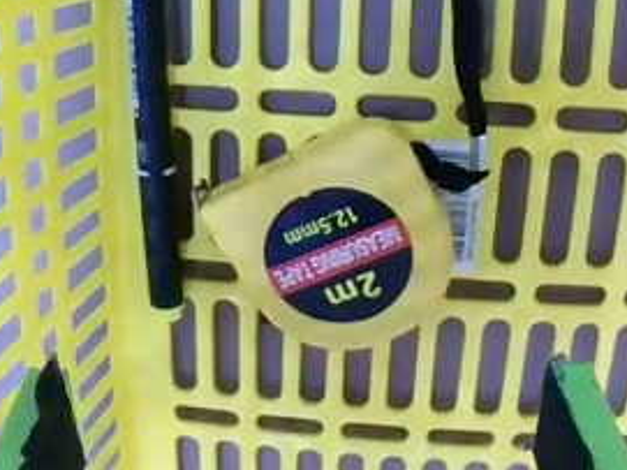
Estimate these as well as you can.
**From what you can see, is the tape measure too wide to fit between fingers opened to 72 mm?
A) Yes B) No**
B

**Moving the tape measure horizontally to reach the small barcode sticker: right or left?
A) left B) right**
B

